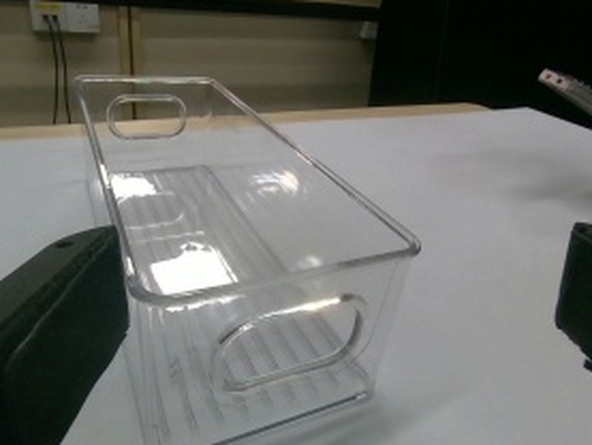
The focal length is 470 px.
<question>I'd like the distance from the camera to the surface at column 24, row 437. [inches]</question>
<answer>Somewhere near 2.5 in.</answer>
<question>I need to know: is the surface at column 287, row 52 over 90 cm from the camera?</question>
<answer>Yes</answer>
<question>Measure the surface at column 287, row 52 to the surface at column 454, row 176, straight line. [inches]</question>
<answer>About 60.1 in.</answer>
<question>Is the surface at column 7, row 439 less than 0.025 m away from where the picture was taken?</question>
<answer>No</answer>
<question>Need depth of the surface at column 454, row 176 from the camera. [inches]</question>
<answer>17.0 in from the camera.</answer>
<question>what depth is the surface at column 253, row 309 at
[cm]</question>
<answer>It's 14.7 cm away.</answer>
